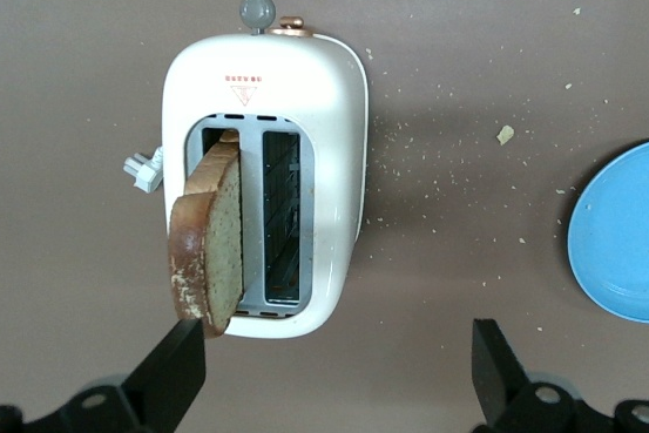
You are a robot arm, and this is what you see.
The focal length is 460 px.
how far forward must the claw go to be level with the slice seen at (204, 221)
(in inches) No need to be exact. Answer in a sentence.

The slice seen at (204, 221) is 3 inches ahead.

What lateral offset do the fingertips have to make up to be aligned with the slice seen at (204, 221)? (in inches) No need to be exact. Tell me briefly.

Just about 3 inches to the left.

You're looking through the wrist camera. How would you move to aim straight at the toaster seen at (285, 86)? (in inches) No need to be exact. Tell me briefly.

Roughly 2 inches to the left and 4 inches up.

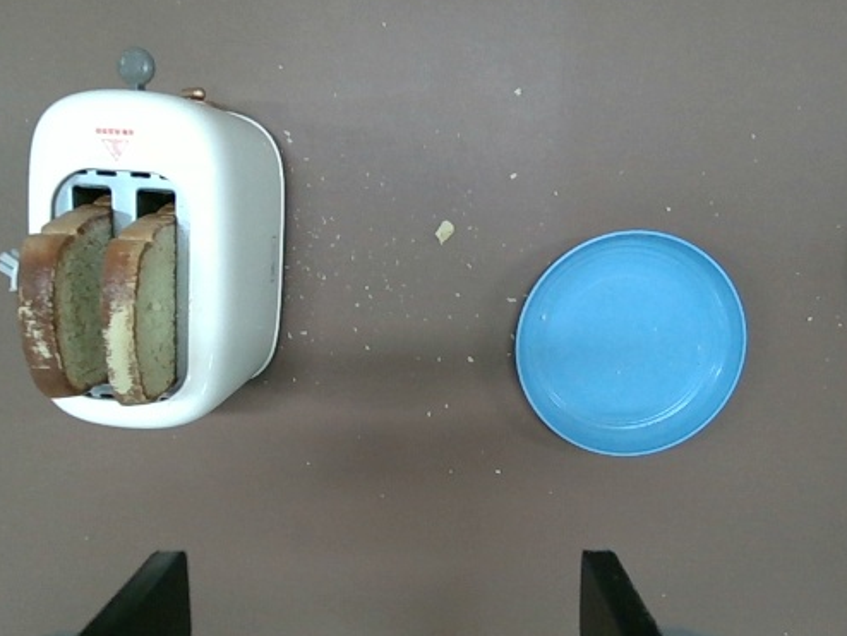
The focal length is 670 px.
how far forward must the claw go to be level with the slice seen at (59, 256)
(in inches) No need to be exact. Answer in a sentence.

The slice seen at (59, 256) is 8 inches ahead.

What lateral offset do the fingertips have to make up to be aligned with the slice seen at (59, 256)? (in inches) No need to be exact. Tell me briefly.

Just about 8 inches to the left.

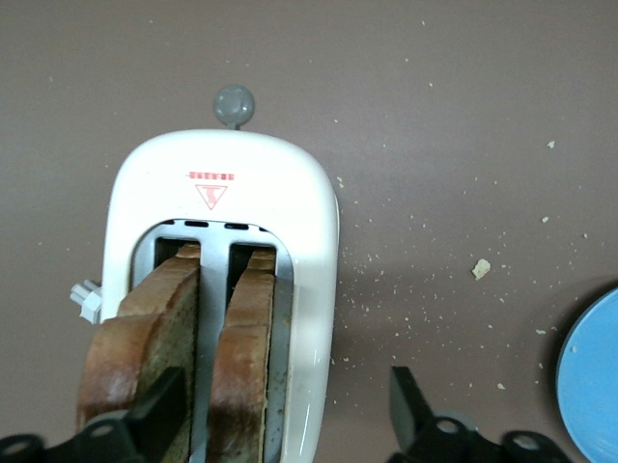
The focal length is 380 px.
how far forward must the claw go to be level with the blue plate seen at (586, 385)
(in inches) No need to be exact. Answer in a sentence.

The blue plate is 7 inches ahead.

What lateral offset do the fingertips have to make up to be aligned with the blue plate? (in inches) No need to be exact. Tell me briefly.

Just about 10 inches to the right.

